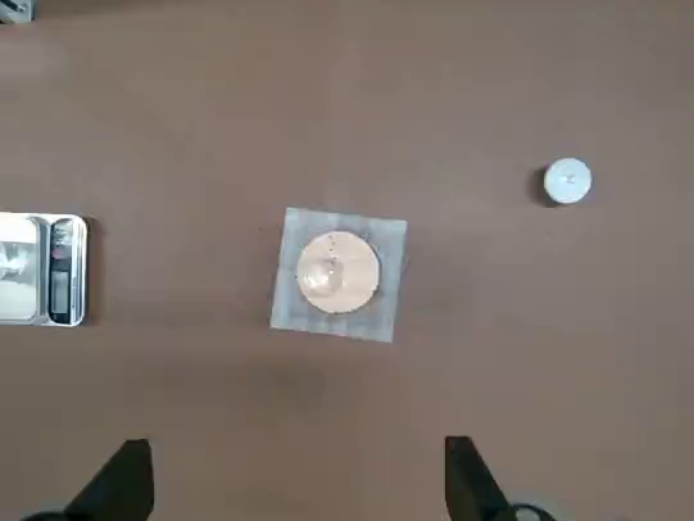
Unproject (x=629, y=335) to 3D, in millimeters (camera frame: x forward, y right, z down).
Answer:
(611, 343, 92)

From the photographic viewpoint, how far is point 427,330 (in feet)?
2.064

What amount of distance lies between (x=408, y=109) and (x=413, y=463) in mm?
449

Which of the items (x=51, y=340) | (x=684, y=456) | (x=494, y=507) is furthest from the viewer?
(x=51, y=340)

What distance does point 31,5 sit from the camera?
664 millimetres

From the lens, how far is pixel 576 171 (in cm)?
57.8

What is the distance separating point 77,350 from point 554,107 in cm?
69.8

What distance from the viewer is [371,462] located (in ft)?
2.083

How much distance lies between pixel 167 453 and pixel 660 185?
2.336ft

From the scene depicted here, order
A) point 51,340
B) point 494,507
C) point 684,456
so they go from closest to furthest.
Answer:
point 494,507, point 684,456, point 51,340

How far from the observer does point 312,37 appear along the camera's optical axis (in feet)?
2.094

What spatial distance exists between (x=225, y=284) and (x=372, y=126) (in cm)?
27.9

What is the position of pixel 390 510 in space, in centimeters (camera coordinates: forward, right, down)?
(63.3, 5.6, 32.1)

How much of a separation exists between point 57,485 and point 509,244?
0.689 metres

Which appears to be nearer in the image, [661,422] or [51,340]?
[661,422]

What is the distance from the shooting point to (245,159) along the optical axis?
644 millimetres

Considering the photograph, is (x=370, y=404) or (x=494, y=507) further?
(x=370, y=404)

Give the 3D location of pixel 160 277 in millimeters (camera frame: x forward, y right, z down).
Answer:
(654, -248, 23)

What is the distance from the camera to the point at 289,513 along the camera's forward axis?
2.108ft

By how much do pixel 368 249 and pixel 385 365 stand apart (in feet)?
0.639

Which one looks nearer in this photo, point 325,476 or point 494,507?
point 494,507

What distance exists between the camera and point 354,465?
63.6 centimetres

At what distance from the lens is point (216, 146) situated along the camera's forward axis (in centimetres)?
64.7
